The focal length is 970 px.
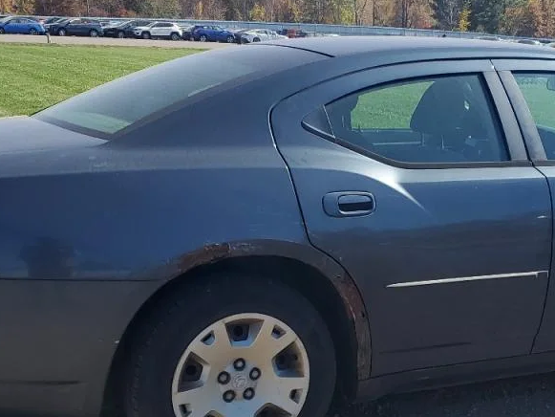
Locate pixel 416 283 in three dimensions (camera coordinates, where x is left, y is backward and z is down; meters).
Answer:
(-0.55, -3.82, 0.30)

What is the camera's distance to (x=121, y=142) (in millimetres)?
3653

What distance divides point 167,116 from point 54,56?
107 feet

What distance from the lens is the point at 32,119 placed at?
14.5ft

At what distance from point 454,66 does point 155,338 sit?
1.79 meters

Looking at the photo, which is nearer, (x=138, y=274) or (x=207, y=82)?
(x=138, y=274)

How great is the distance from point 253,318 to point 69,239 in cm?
71

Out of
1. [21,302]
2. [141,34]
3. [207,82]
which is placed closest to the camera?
[21,302]

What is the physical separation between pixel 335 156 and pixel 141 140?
2.42 feet

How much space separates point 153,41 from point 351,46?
55765mm

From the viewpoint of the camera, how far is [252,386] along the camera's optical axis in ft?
12.0

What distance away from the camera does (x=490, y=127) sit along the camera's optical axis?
417 cm

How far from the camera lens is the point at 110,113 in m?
4.04

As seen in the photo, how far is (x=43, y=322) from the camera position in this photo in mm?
3351

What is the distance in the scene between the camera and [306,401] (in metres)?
3.73

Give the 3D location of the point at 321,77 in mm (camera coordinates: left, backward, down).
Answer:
(-180, -3964, -522)

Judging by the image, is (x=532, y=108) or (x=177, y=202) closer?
(x=177, y=202)

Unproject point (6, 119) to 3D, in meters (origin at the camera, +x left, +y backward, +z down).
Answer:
(1.17, -4.41, -0.38)

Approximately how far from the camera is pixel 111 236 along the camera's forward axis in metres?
3.39

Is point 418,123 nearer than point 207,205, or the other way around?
point 207,205

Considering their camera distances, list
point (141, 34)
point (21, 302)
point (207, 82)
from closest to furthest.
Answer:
point (21, 302) → point (207, 82) → point (141, 34)

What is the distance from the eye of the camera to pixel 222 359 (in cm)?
357

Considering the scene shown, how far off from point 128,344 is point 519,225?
166cm
